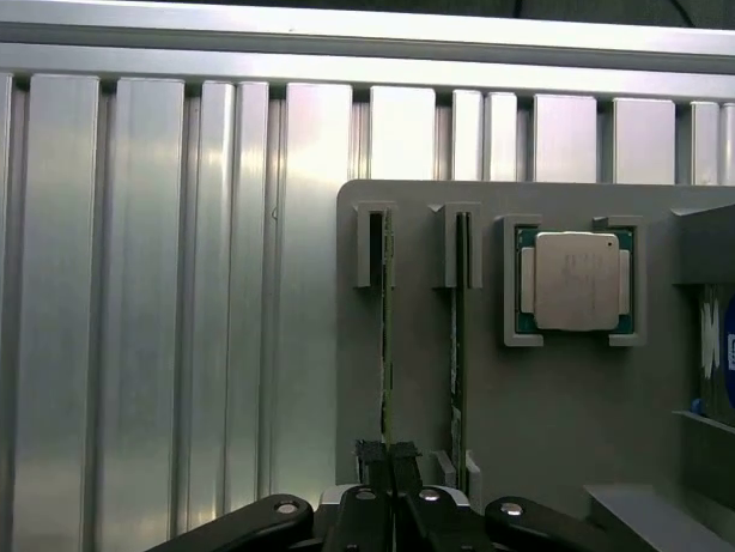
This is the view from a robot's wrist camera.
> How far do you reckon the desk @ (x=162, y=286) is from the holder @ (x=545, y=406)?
7.3 inches
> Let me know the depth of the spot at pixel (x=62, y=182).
8.5 inches
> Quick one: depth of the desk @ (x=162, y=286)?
8.6 inches
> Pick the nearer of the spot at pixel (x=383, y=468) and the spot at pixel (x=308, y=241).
the spot at pixel (x=383, y=468)
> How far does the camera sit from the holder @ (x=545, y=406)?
8.4 inches
